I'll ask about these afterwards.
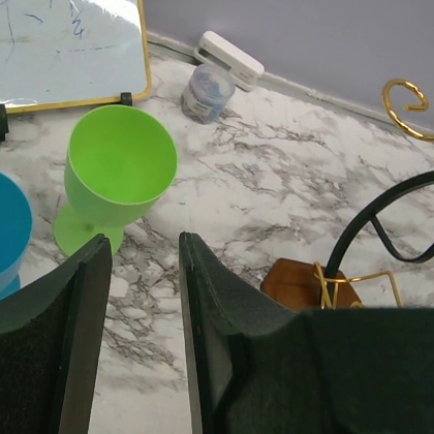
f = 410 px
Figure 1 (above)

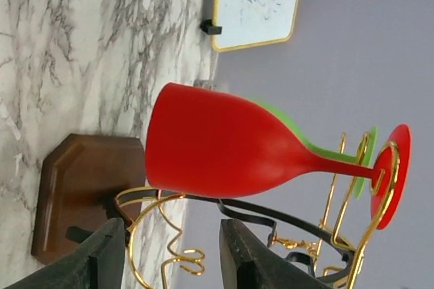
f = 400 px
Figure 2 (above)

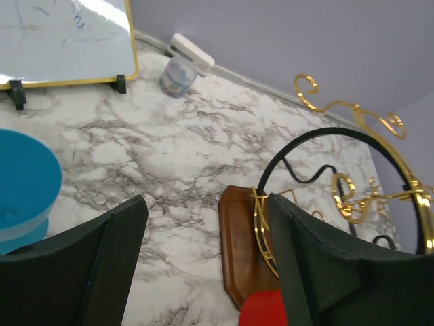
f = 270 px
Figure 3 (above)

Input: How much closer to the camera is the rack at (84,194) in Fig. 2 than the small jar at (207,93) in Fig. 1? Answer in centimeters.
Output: 11.0 cm
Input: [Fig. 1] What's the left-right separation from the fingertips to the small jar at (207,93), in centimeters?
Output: 6.4 cm to the right
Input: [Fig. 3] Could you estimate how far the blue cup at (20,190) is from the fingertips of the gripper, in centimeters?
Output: 22.9 cm
